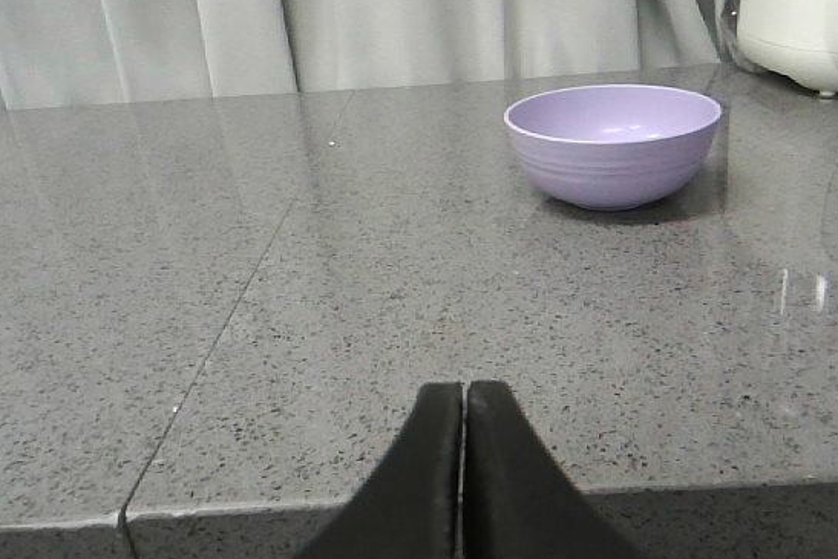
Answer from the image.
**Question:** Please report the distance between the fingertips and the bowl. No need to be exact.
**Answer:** 33 cm

